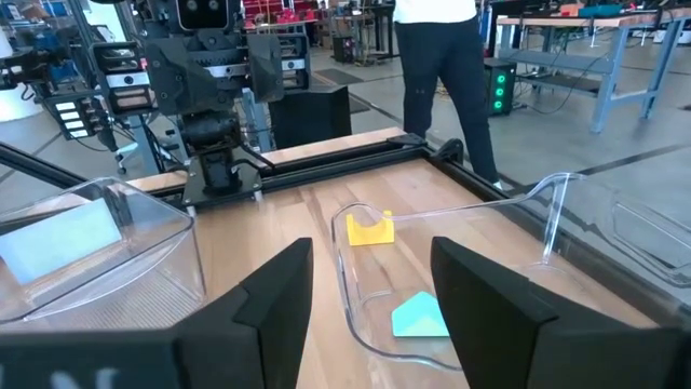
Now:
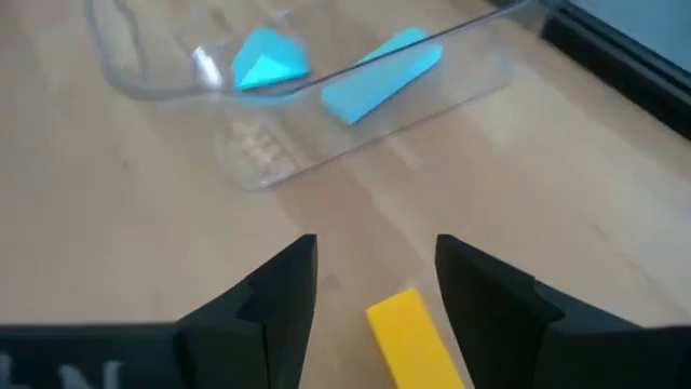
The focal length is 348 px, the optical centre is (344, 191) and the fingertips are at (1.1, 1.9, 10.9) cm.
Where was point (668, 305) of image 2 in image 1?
out of view
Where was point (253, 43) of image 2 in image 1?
[416, 303]
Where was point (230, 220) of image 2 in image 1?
out of view
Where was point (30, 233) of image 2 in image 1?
out of view
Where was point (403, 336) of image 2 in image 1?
out of view
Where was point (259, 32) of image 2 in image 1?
[422, 296]
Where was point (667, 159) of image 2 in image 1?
out of view
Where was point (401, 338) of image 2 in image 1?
out of view
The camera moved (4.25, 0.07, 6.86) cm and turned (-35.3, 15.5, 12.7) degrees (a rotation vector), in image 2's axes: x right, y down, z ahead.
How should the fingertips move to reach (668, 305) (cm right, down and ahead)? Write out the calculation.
Match in image 1: out of view, so can't triangulate
Estimated depth ~ 18.8 cm
Right of the camera ~ 17.8 cm
Down from the camera ~ 6.3 cm
Offset = (right, down, depth) - fingertips = (17.8, 6.3, 18.8) - (1.1, 1.9, 10.9) = (16.7, 4.4, 7.9) cm
Would the fingertips close on that exact spot? no
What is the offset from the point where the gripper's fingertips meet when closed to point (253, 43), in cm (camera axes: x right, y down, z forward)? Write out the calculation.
Match in image 1: (416, 303)
Lens distortion: small
Corrected for the turn = (416, 303) rotated by (35.3, -15.5, -12.7) degrees = (317, 74)
Parallax in x = 317 - 253 = 64 px
Pixels from centre = 317 - 344 = -27 px
Depth = (focal length * move right - pixels from centre * move ahead) / parallax = (348 * 4.25 - (-27) * 6.86) / 64 = (1479 - (-185.22)) / 64 = 1664.22 / 64 = 26.0 cm
Right of the camera = (x - centre x) * depth / focal length = (253 - 344) * 26.0 / 348 = -6.8 cm
Down from the camera = (y - centre y) * depth / focal length = (43 - 191) * 26.0 / 348 = -11.1 cm
Offset = (right, down, depth) - fingertips = (-6.8, -11.1, 26.0) - (1.1, 1.9, 10.9) = (-7.9, -13.0, 15.1) cm
Would the fingertips close on that exact spot? no
